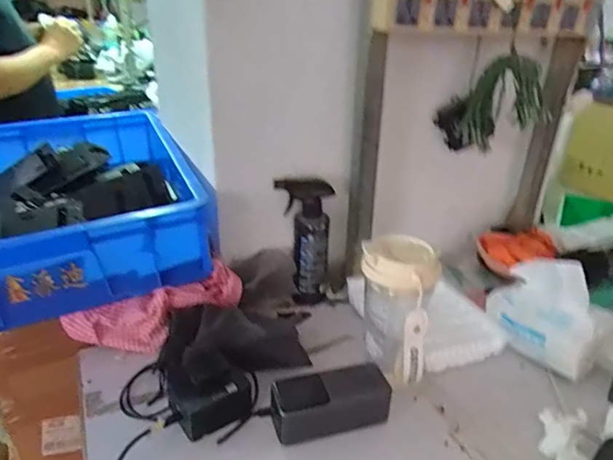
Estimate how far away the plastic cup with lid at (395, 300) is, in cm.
56.9
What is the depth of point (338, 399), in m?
0.515
